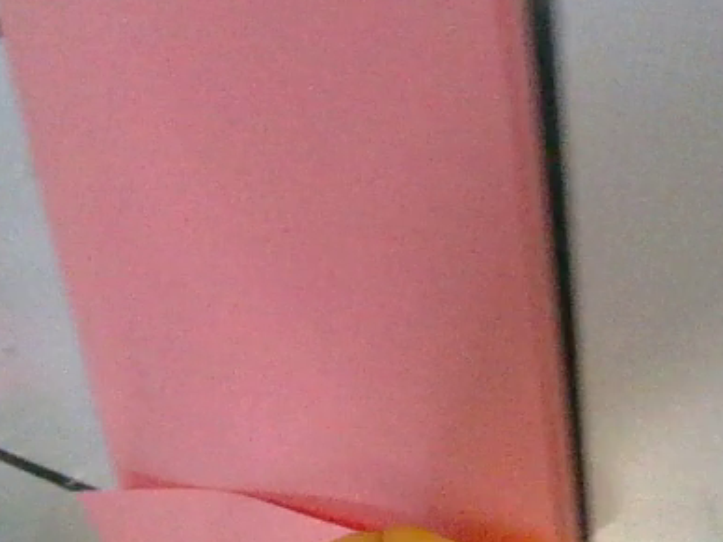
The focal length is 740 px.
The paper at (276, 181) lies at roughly 10.2 centimetres from the camera.
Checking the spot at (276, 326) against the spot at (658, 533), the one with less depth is the spot at (658, 533).
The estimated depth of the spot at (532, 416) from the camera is 8.4 centimetres.
